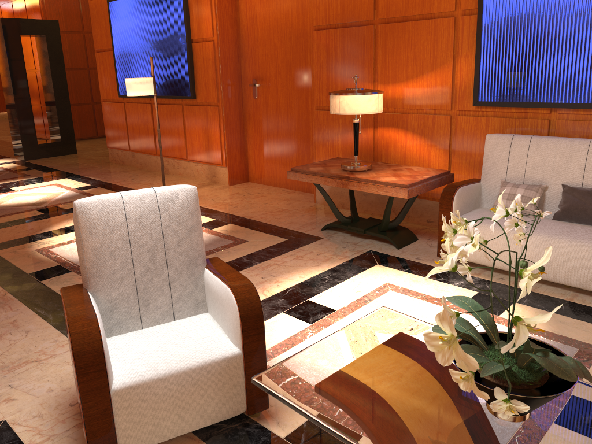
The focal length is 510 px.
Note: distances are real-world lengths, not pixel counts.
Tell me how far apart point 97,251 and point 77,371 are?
55cm

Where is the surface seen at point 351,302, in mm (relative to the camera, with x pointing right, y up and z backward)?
(360, -653, -3310)

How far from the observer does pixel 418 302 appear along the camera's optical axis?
129 inches

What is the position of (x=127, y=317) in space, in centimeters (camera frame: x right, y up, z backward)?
(-74, -51, -226)

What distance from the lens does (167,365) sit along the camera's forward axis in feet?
6.60

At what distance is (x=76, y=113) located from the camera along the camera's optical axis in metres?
11.9

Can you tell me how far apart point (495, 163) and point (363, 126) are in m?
1.49

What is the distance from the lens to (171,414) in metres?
2.01

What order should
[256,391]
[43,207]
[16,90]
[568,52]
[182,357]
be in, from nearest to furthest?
[182,357] → [256,391] → [568,52] → [43,207] → [16,90]

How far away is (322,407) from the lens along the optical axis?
1.53m

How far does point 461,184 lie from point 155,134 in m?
5.22

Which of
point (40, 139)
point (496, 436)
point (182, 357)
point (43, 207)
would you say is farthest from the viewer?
point (40, 139)

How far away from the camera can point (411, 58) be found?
4536mm

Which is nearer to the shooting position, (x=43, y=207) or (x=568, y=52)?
(x=568, y=52)

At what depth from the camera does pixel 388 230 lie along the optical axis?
14.5ft

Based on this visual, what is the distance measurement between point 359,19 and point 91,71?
9093mm

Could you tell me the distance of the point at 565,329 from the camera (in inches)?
114

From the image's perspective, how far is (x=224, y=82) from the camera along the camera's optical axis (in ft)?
21.2

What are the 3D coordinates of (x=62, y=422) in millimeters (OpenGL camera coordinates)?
(-1027, -974, -2255)

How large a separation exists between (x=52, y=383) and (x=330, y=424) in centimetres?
173

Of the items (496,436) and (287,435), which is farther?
(287,435)

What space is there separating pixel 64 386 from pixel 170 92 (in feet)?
17.1

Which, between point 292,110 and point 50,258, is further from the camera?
point 292,110
